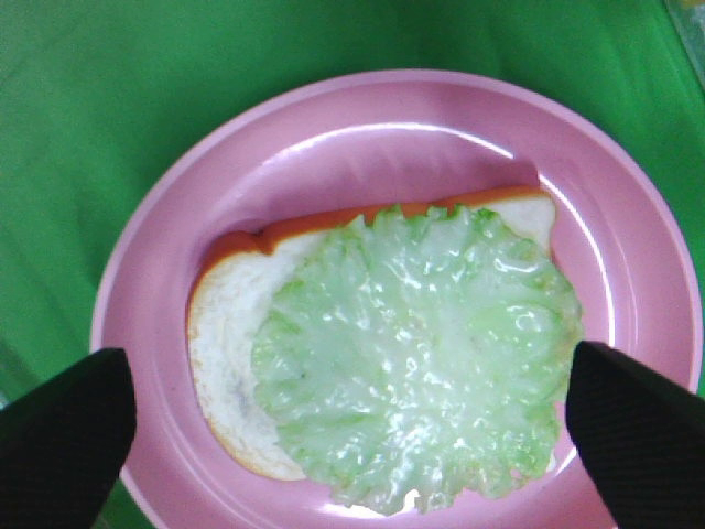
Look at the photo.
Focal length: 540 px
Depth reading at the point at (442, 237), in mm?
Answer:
179 mm
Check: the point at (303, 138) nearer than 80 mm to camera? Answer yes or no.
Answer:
no
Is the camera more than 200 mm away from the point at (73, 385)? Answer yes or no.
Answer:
no
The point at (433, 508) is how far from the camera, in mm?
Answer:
207 mm
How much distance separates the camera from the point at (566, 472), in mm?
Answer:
221 mm
